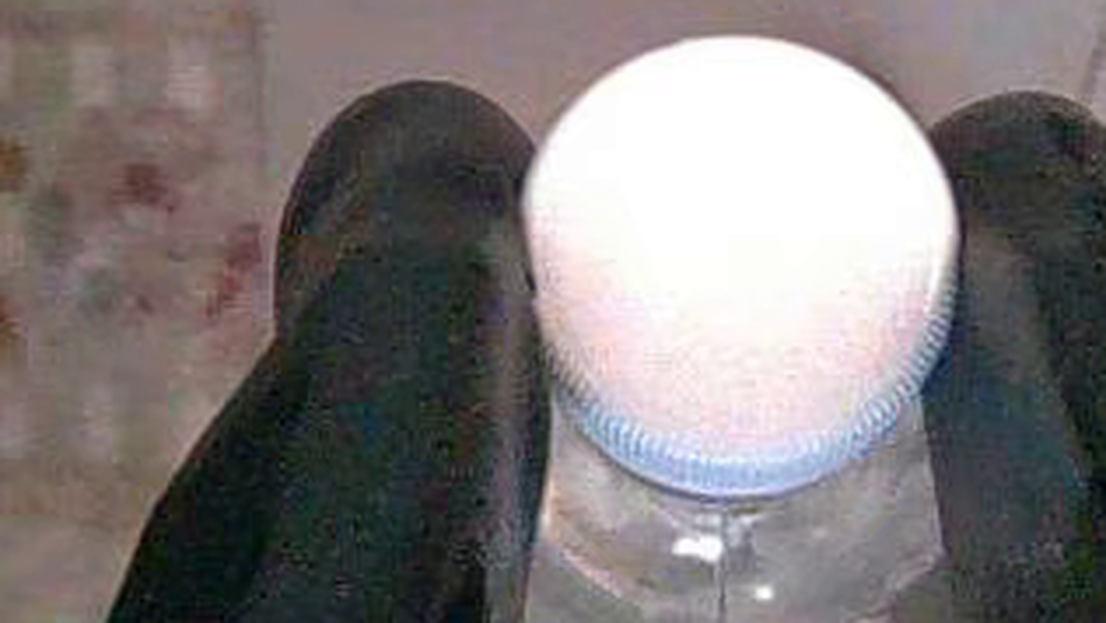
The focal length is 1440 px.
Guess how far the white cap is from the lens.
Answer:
0.085 metres, roughly.
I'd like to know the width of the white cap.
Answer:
roughly 0.025 metres
